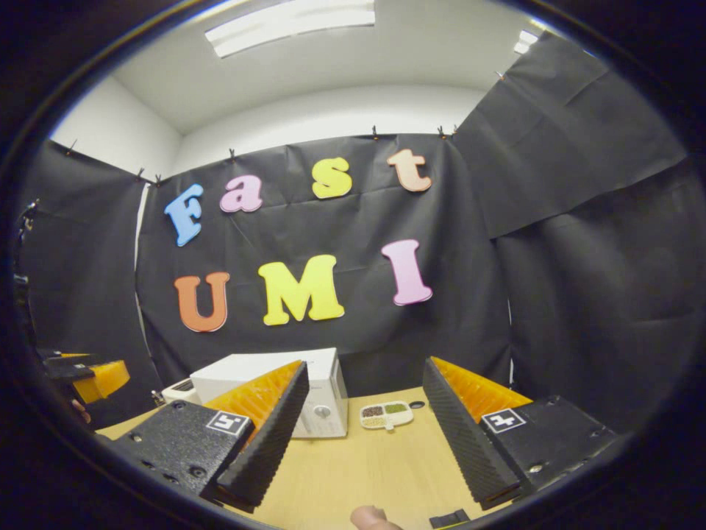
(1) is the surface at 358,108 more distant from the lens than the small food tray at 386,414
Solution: yes
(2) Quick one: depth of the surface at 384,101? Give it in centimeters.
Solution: Measured from the camera, the surface at 384,101 is 127.7 cm away.
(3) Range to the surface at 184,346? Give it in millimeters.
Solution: The distance from the camera to the surface at 184,346 is 813 mm.
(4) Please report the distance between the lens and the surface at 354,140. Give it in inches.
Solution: The surface at 354,140 is at a depth of 42.3 in.
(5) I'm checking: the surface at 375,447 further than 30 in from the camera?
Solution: no
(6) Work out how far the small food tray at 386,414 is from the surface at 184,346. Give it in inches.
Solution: From the small food tray at 386,414 to the surface at 184,346 it is 35.8 in.
